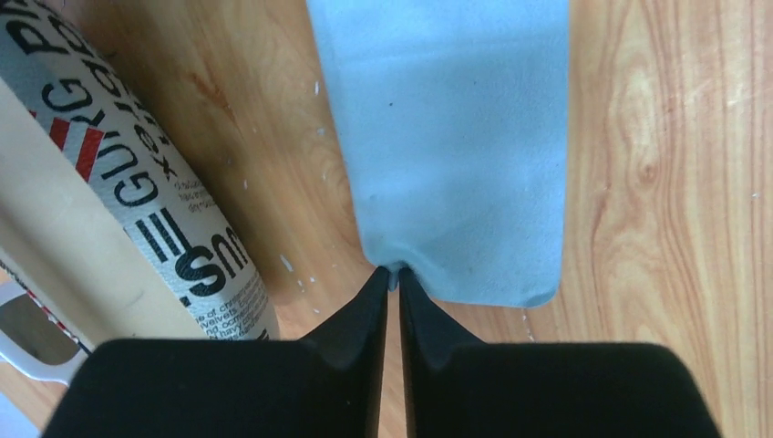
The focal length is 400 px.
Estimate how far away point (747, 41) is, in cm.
8.6
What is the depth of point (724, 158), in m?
0.097
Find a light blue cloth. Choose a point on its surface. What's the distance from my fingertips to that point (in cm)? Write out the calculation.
Where the fingertips would meet: at (391, 272), depth ≈ 14.9 cm
Light blue cloth: at (444, 68), depth ≈ 10.9 cm
Ahead = object depth - fingertip depth = 10.9 - 14.9 = -4.0 cm
Right of the fingertips ≈ 1.5 cm
Down from the fingertips ≈ -6.1 cm
Total distance = √(ahead² + right² + down²) = √((-4.0)² + 1.5² + (-6.1)²) = 7.4 cm
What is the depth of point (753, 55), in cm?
8.6
